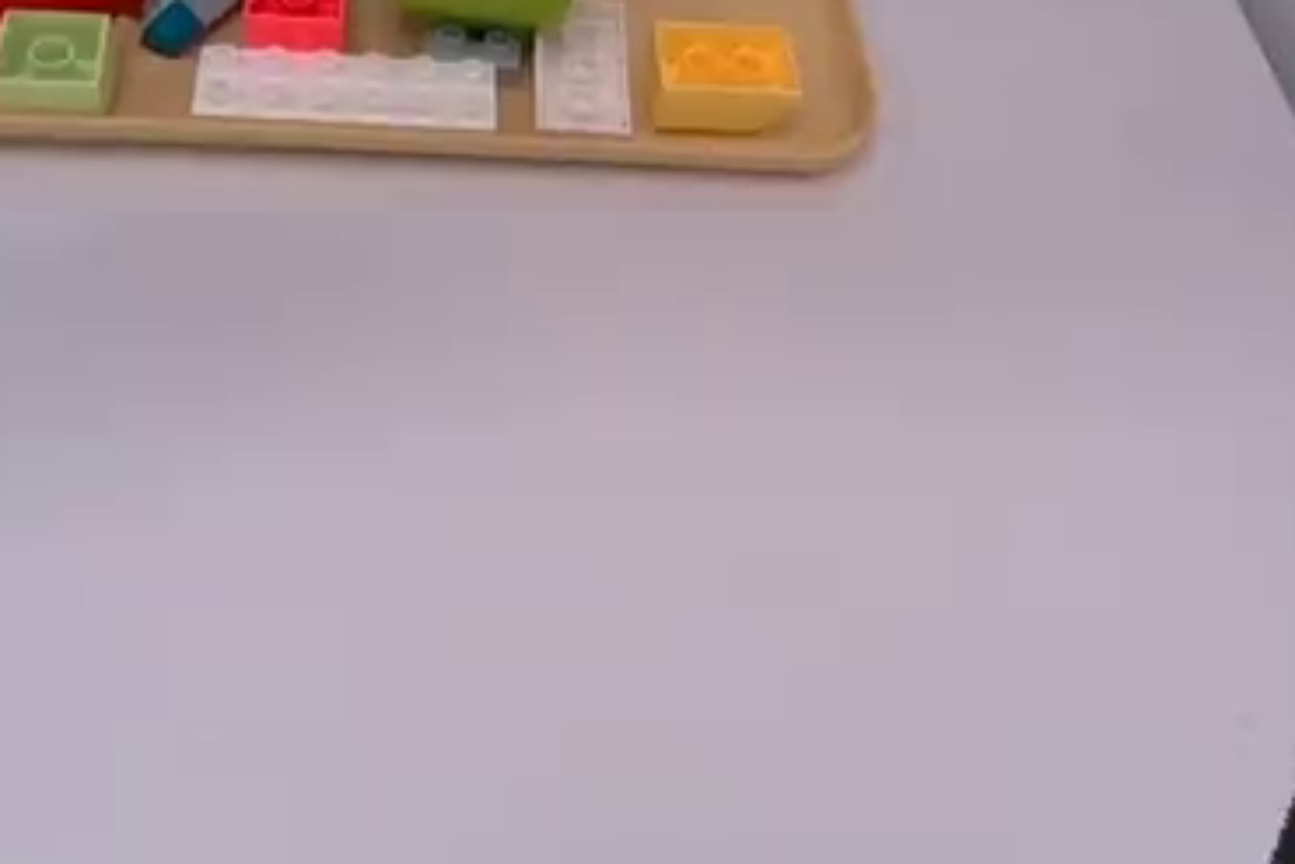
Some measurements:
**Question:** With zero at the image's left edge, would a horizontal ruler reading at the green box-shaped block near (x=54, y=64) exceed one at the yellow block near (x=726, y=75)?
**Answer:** No.

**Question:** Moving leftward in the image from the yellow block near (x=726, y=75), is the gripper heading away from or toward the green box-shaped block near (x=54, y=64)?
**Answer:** Toward.

